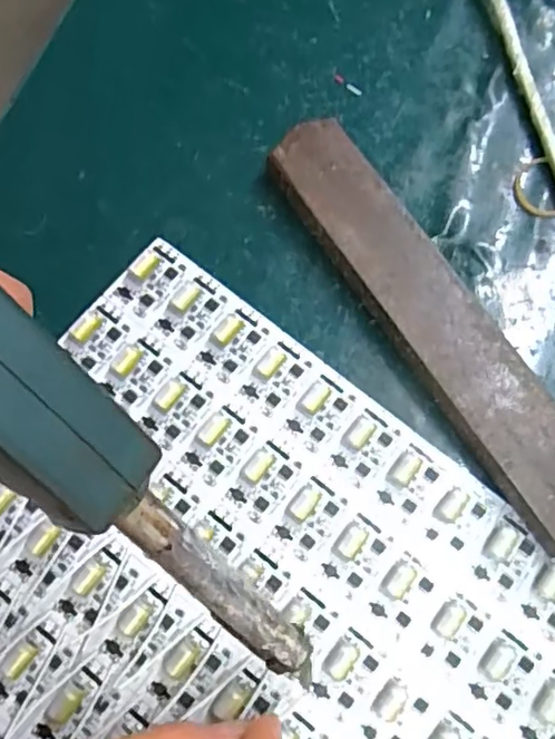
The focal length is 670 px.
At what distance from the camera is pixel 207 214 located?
11.63 inches

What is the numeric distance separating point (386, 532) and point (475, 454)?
1.79 inches

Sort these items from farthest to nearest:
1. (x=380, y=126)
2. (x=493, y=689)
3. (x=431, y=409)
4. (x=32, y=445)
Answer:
(x=380, y=126) → (x=431, y=409) → (x=493, y=689) → (x=32, y=445)

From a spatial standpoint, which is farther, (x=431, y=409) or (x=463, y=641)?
(x=431, y=409)

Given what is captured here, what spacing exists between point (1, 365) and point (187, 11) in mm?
245

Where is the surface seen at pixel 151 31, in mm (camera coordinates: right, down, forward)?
(-58, -157, 321)

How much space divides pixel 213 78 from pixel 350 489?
196 mm

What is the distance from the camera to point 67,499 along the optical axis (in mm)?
155

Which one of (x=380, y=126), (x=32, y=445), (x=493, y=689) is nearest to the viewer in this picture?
(x=32, y=445)

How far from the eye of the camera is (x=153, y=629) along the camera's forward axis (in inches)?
9.59

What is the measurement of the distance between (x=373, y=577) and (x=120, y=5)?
0.930 feet

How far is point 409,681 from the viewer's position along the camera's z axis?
0.24m

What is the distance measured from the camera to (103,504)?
0.16 metres

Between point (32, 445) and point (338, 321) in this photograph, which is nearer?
point (32, 445)

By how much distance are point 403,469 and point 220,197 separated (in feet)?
0.47

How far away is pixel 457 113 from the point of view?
30.7 centimetres

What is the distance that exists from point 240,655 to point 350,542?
0.06 m

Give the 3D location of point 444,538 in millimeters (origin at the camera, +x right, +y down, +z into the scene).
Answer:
(64, 65, 253)

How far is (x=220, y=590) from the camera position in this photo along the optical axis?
188 mm

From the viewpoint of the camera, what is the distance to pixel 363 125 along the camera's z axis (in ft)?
1.01

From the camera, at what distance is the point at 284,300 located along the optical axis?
0.28m

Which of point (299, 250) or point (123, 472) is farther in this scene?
point (299, 250)

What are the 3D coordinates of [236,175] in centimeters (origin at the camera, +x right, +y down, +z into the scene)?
(-1.7, -8.5, 29.9)
